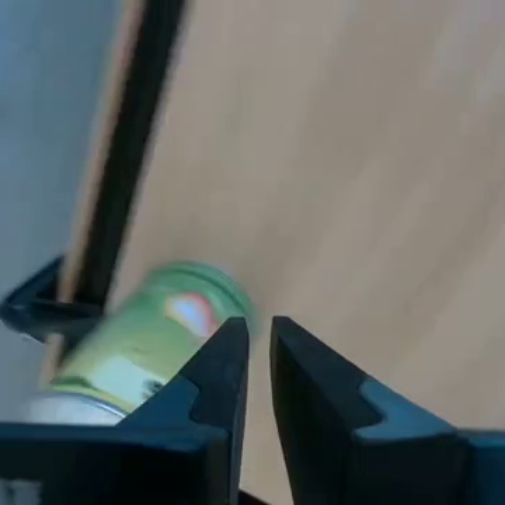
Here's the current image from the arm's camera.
Does the can appear on the right-hand side relative to the gripper? True or false?
Answer:
false
How much reach is still needed along the approach axis to get level with the can in cm?
Answer:
6.5 cm ahead.
What up/down adjustment of the end effector, in its own frame, centers it on the can in cm?
Answer:
A correction of 3.8 cm down.
